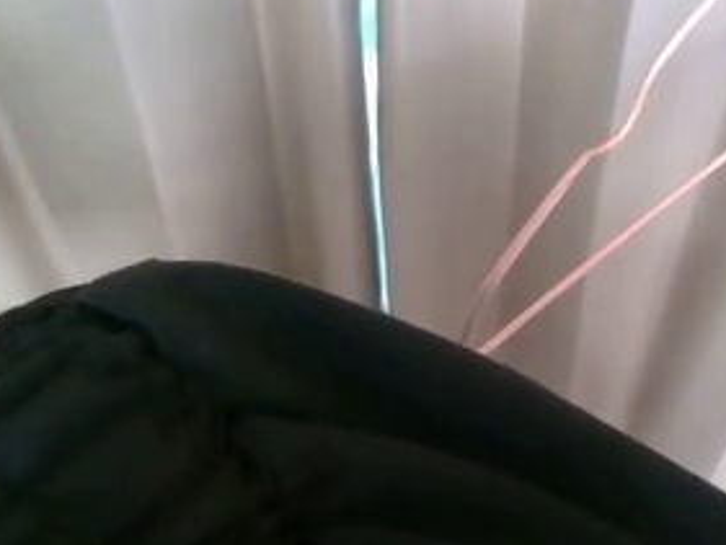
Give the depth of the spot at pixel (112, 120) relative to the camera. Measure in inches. 32.0 in
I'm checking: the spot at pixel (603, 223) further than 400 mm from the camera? yes
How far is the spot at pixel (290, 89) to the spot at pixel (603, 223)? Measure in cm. 28.6 cm
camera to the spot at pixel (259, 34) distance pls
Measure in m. 0.698 m
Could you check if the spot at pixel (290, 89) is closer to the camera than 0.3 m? no
